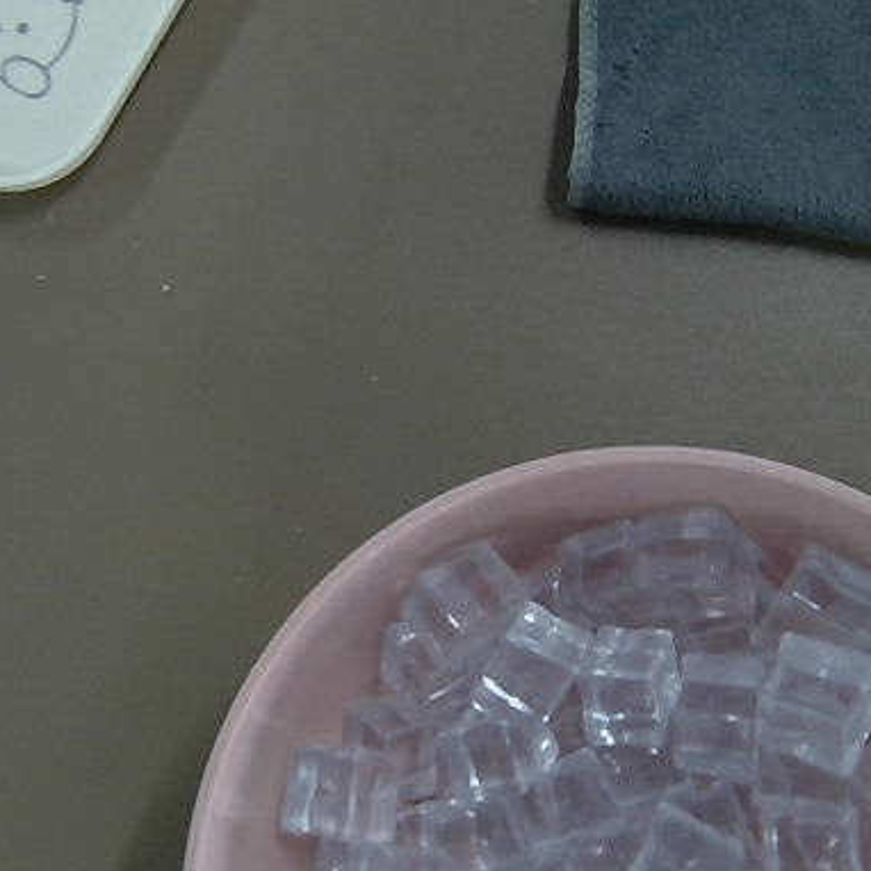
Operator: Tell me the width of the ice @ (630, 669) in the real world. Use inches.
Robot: 0.9 inches.
